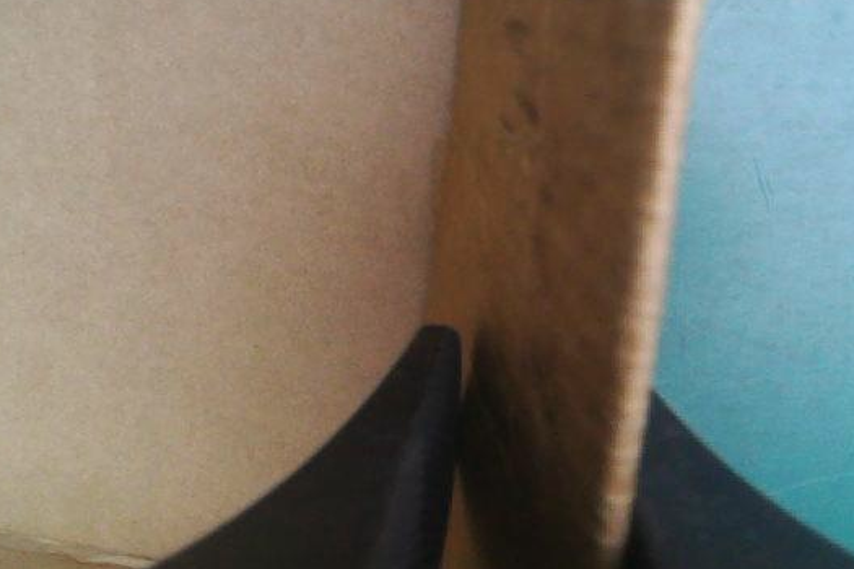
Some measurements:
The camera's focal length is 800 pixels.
The side offset from the fingertips to the teal-green cover @ (848, 147) works out to 7.6 cm to the right.
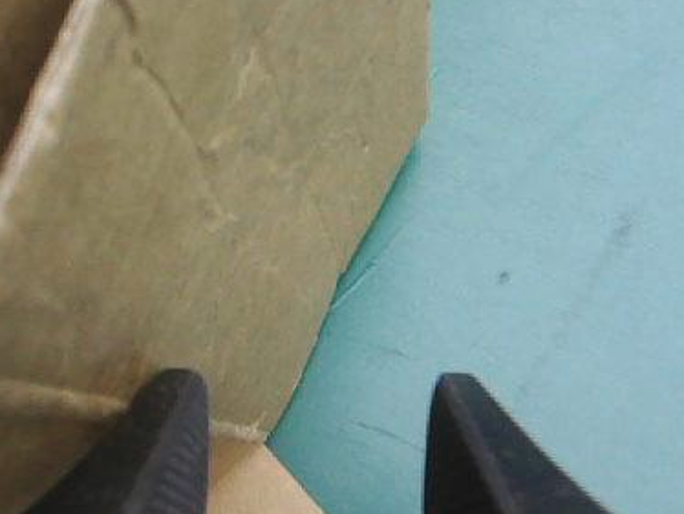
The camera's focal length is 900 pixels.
The side offset from the fingertips to the teal-green cover @ (637, 77) works out to 9.7 cm to the right.
